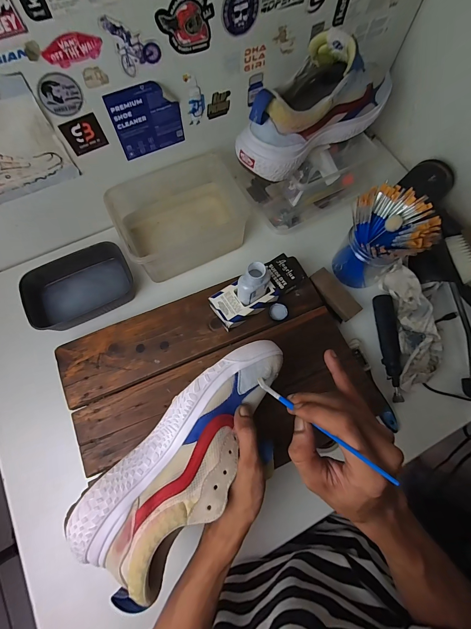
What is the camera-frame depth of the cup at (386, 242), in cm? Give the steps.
Edges: (331, 267), (432, 205)
Actual span across the line of sight ≈ 19.2 cm
Apparent span = √((432 − 331)² + (267 − 205)²) = 119 px
Focal length ≈ 290 px
Distance = focal length × actual span ÷ apparent span = 290 × 19.2 ÷ 119 = 46.8 cm
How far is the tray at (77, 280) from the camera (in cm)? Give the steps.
Edges: (24, 311), (130, 268)
Actual span across the line of sight ≈ 19.3 cm
Apparent span = √((130 − 24)² + (311 − 268)²) = 114 px
Distance = focal length × actual span ÷ apparent span = 290 × 19.3 ÷ 114 = 49.1 cm
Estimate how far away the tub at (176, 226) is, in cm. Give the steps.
Edges: (122, 241), (240, 190)
Actual span across the line of sight ≈ 22.5 cm
Apparent span = √((240 − 122)² + (241 − 190)²) = 129 px
Distance = focal length × actual span ÷ apparent span = 290 × 22.5 ÷ 129 = 50.6 cm
